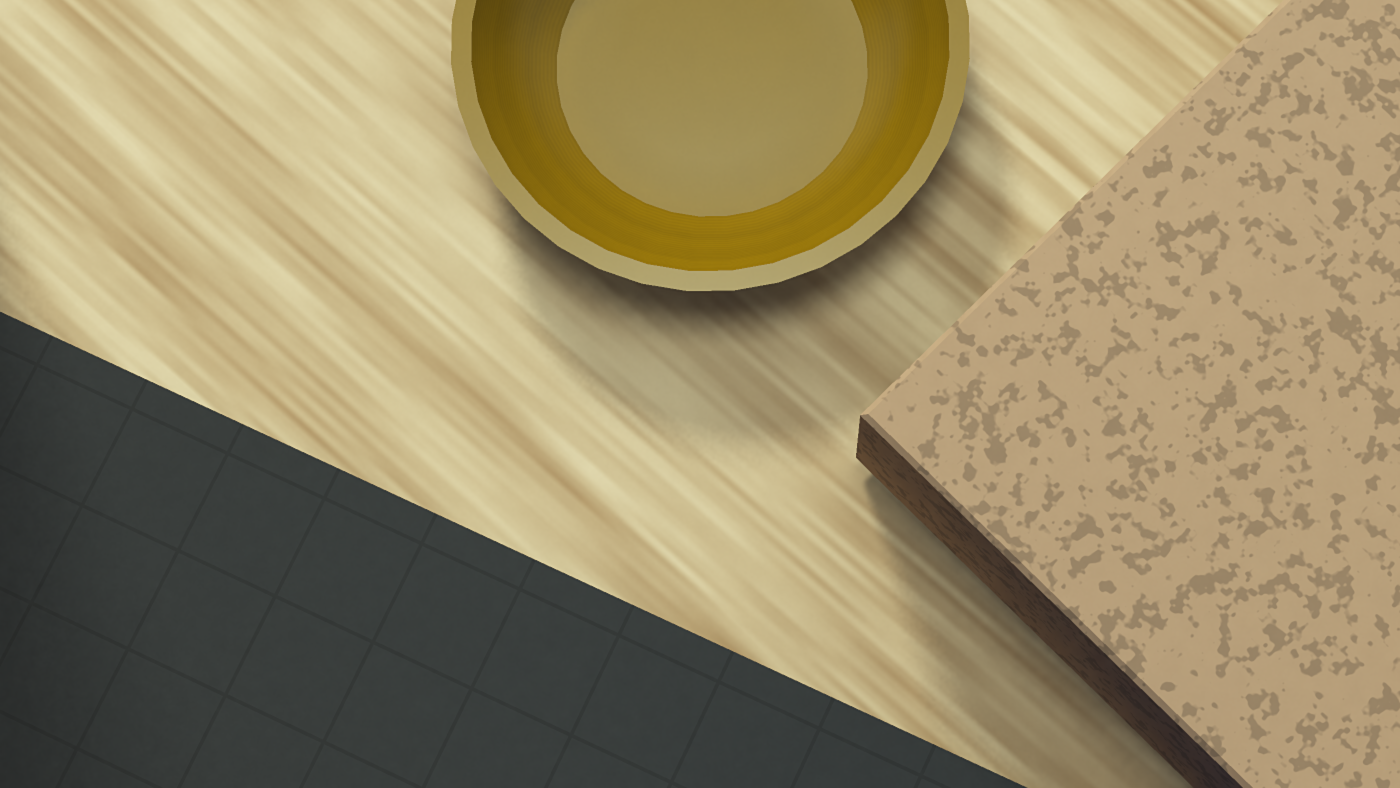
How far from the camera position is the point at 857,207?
1.499 feet

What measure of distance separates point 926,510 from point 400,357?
0.08 metres

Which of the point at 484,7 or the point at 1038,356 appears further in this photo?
the point at 484,7

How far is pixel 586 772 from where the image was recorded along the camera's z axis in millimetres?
451

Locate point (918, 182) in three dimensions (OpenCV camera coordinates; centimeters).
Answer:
(3.2, -3.1, 45.3)

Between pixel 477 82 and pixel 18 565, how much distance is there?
0.323 feet

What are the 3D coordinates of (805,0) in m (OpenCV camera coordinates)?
(0.016, -0.060, 0.473)

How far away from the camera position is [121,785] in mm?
452

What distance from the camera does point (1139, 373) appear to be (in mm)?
429

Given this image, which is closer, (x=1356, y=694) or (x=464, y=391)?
(x=1356, y=694)

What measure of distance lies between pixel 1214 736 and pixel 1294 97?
3.58 inches

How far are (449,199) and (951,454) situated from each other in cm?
9.3

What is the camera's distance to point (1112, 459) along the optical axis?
0.43 meters

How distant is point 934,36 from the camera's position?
462mm

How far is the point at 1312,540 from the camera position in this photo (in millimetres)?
423

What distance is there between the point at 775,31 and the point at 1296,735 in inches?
5.26

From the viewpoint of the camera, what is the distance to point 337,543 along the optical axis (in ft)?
1.51

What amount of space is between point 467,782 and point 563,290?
0.247ft

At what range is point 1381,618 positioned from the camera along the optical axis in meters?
0.42

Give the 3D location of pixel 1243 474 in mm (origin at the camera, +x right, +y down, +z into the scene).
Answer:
(74, 11, 425)
